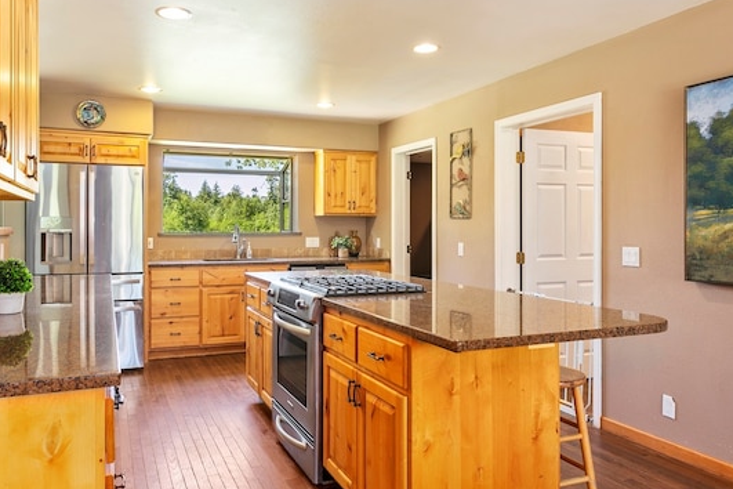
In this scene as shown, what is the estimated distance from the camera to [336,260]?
19.4 feet

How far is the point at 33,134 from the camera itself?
6.91ft

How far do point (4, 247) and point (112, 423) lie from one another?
3265 millimetres

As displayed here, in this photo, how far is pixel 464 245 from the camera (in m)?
4.84

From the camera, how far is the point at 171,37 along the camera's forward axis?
10.9ft

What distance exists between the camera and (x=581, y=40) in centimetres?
347

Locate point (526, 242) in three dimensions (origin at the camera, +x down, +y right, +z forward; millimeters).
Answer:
(-16, 1192, 4274)

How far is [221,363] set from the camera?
4.98 meters

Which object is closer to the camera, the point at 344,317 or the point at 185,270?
the point at 344,317

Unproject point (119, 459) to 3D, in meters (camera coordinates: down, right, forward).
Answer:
(1.12, -1.29, 2.88)

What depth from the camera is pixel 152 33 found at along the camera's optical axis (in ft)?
10.6

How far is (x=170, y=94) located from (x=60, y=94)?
910mm

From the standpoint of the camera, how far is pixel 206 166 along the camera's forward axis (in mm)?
5931

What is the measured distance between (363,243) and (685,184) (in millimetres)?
3946

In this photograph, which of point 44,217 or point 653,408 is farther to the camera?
point 44,217

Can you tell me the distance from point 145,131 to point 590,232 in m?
3.83

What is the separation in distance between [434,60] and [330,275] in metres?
1.65

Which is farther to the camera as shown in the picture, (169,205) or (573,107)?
(169,205)

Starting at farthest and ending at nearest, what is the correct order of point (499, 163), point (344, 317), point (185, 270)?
point (185, 270) > point (499, 163) > point (344, 317)

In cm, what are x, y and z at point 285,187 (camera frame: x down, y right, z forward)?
(-65, -92, 632)

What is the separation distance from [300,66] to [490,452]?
2.94 metres

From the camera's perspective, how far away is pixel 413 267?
24.3 ft

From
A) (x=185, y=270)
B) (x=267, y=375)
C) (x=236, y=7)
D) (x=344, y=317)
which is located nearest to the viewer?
(x=344, y=317)
